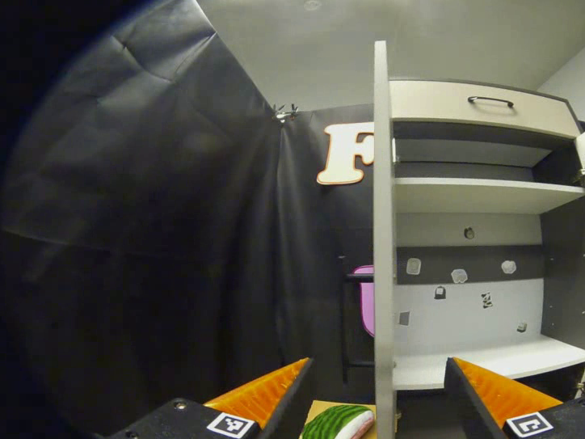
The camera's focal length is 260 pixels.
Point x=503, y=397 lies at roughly 52 millimetres from the camera.
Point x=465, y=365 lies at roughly 90 millimetres from the camera.
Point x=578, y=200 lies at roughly 105 millimetres from the camera.
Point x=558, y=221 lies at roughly 137 millimetres from the camera.
